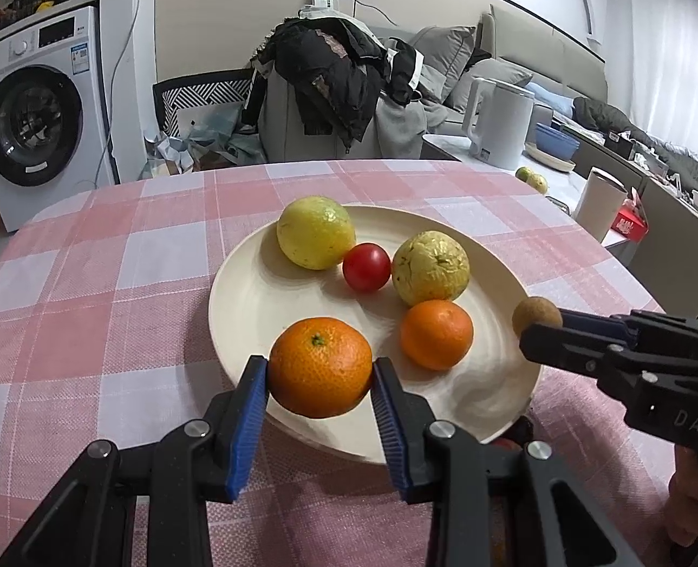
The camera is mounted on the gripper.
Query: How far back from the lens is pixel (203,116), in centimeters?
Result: 128.1 cm
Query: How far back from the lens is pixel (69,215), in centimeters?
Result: 24.8 cm
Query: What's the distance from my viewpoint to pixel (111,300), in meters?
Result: 0.179 m
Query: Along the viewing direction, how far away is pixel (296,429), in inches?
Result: 5.2 in
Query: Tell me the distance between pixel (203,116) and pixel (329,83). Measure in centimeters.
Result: 77.2 cm
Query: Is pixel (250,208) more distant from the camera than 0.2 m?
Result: yes
